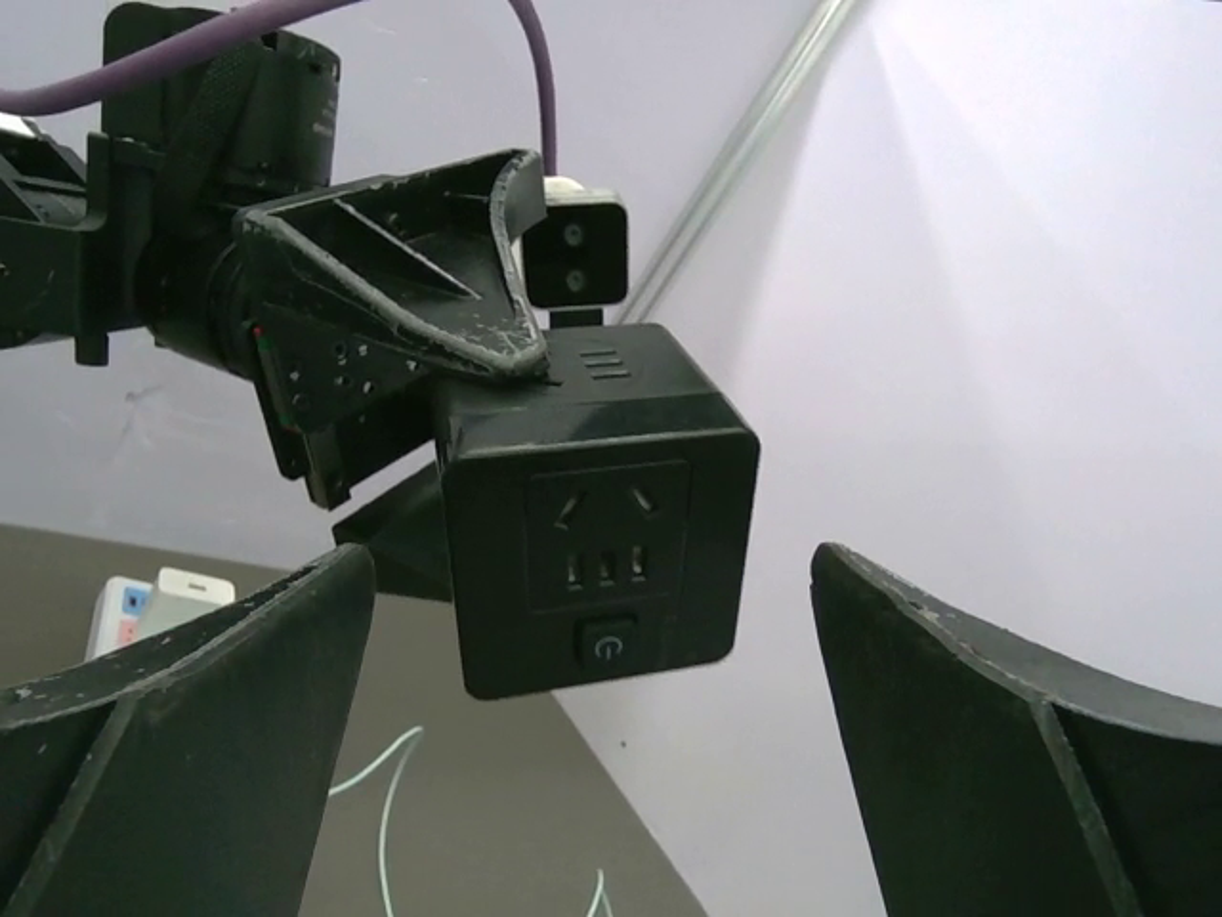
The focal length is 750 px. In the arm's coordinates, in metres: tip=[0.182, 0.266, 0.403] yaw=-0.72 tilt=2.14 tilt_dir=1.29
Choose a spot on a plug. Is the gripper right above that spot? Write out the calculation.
Plug: at (600, 478)
Going straight down, the gripper lands at: (592, 566)
Gap right in the image ≈ -0.010 m
Gap up in the image ≈ -0.011 m, ignoring height (the point only appears above the landing spot because of the viewpoint)
Image right, in the arm's axes = (cos(yaw), sin(yaw)) = (cos(-0.72), sin(-0.72)) = (0.752, -0.659)
Image up, in the arm's axes = (-sin(yaw), cos(yaw)) = (0.659, 0.752)
Move = gap right · image right + gap up · image up = -0.010 · (0.752, -0.659) + (-0.011) · (0.659, 0.752) = (-0.015, -0.002) m
Target = tip + move = (0.182, 0.266) + (-0.015, -0.002) = (0.167, 0.264) m
Length of the move = √((-0.015)² + (-0.002)²) = 0.015 m
Lined up (within 0.02 m)? 0.015 < 0.02, so yes
